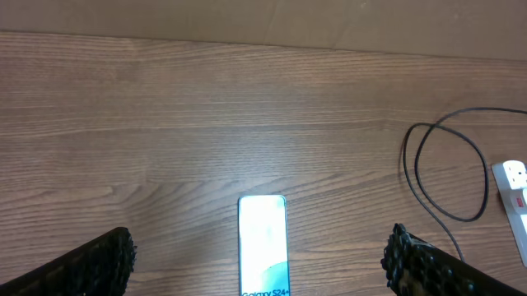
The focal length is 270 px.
From the fingertips, the distance to the phone located at (262, 214) comes to 33 cm.
